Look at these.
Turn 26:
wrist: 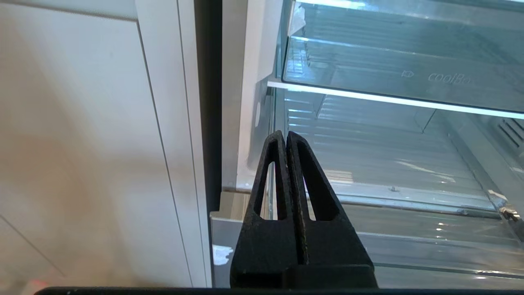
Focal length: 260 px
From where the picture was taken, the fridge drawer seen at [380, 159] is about 20.4 in away.
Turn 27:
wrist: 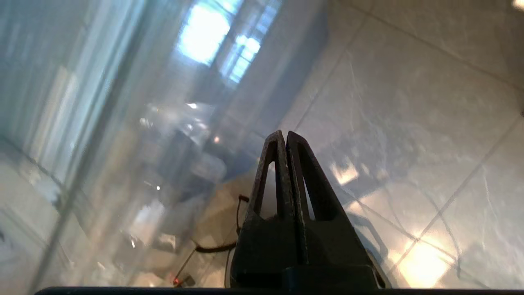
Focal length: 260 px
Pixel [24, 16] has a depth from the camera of 9.7 in.
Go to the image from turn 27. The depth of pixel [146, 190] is 17.2 in.
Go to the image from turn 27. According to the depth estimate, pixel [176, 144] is 17.2 in from the camera.
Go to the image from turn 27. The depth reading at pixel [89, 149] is 14.2 in.
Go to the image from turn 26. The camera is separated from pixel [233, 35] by 11.7 in.
